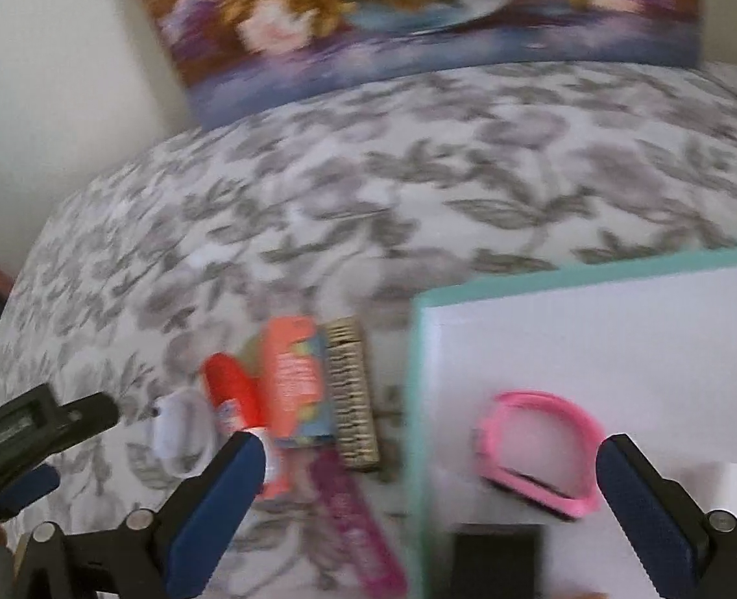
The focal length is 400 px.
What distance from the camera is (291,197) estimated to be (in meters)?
0.318

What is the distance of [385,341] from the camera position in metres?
0.223

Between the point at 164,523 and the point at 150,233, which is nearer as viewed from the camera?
the point at 164,523

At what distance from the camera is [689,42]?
0.787 feet

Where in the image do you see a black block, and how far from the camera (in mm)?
(495, 583), 118 mm

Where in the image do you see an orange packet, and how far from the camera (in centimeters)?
(293, 379), 20.1 centimeters

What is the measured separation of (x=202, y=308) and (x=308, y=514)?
6.96 inches

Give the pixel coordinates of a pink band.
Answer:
(540, 455)

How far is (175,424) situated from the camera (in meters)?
0.225

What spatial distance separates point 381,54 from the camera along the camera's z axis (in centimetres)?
35.8

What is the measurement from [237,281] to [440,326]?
0.532 ft

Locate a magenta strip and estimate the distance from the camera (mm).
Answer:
(358,529), 166 mm

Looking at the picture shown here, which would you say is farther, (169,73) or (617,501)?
(169,73)

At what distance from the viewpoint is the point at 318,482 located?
0.608ft

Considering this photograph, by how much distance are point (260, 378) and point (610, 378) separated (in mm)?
180

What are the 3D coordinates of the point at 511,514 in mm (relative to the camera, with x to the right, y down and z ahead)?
(62, 97, 152)

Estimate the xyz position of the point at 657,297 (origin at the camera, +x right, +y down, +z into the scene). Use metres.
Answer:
(0.152, -0.003, 0.171)

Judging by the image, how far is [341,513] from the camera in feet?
0.565

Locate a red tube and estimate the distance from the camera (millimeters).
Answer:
[235,392], 193 millimeters

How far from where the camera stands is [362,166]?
0.307 metres

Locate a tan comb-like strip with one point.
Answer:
[354,392]

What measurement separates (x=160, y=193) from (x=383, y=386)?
1.256 ft

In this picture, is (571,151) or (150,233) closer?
(571,151)
